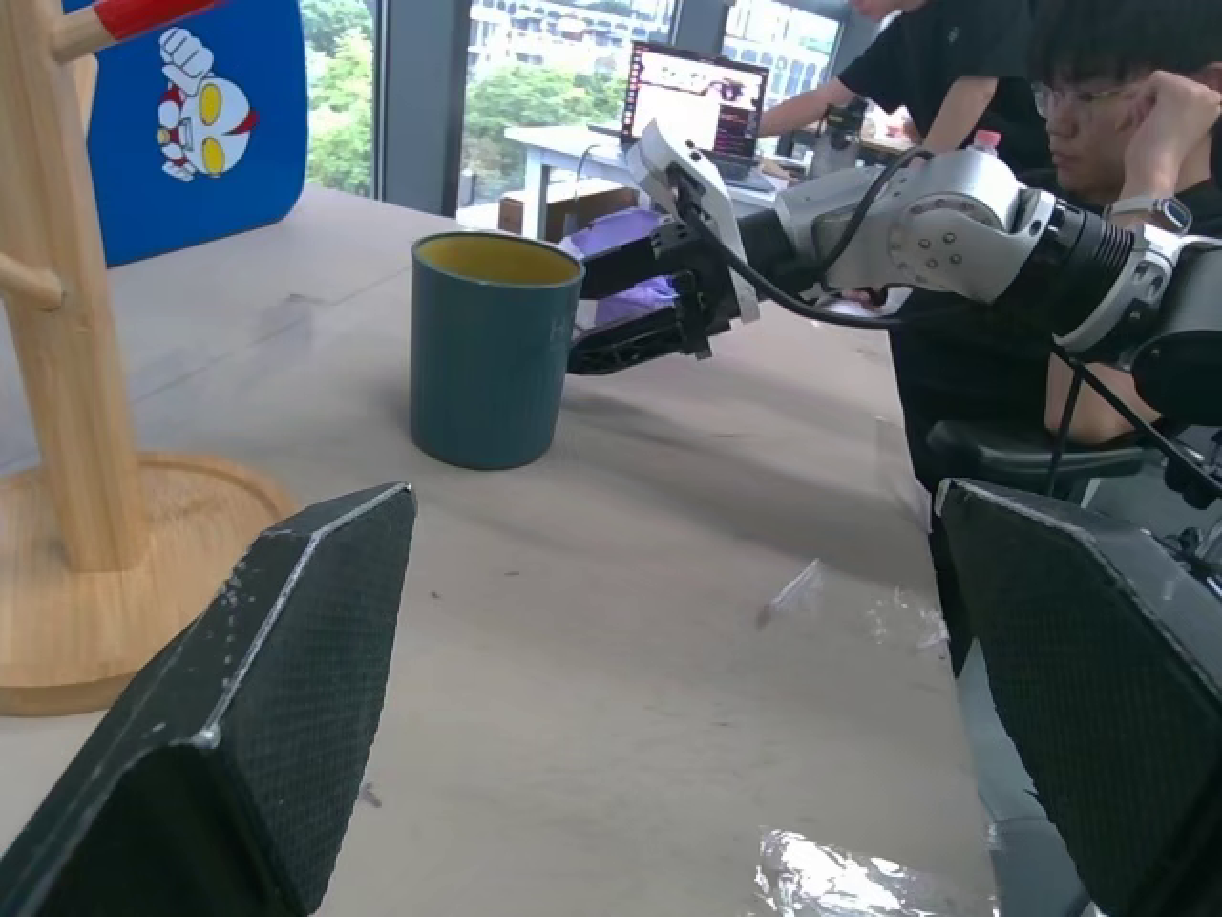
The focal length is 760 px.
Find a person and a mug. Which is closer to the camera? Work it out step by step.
Person: at (1070, 98), depth ≈ 81.4 cm
Mug: at (487, 352), depth ≈ 31.3 cm
Comparison: 31.3 < 81.4
Closer to the camera: mug
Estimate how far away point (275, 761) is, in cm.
6.2
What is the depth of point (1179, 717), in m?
0.060
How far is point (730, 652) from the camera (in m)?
0.274
